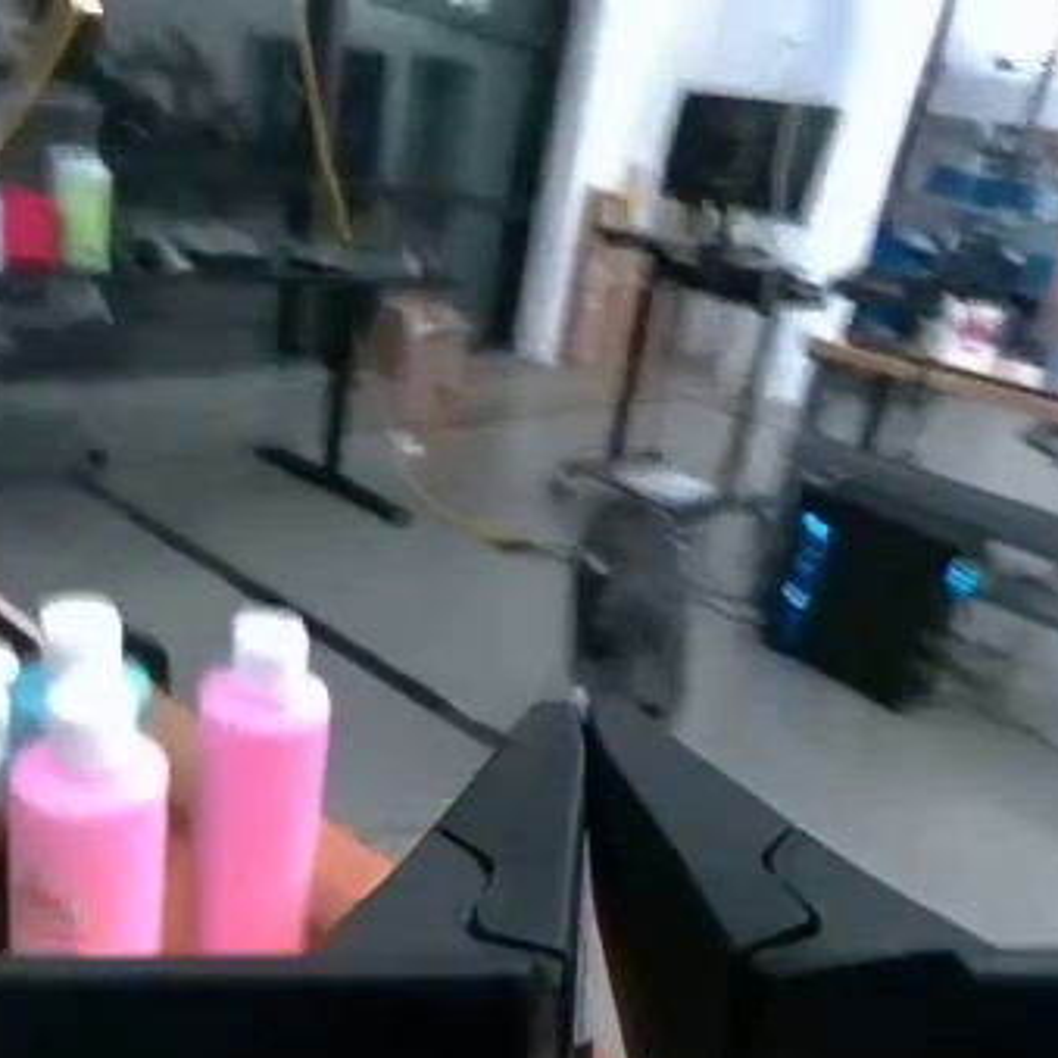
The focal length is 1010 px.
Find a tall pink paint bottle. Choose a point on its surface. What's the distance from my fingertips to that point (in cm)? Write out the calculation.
Where the fingertips would meet: at (596, 734), depth ≈ 10.9 cm
Tall pink paint bottle: at (266, 700), depth ≈ 37.5 cm
Ahead = object depth - fingertip depth = 37.5 - 10.9 = 26.6 cm
Right of the fingertips ≈ -9.6 cm
Down from the fingertips ≈ 3.3 cm
Distance = √(ahead² + right² + down²) = √(26.6² + (-9.6)² + 3.3²) = 28.5 cm
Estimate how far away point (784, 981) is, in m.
0.053
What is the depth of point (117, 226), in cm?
227.7
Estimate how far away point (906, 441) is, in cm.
331.5
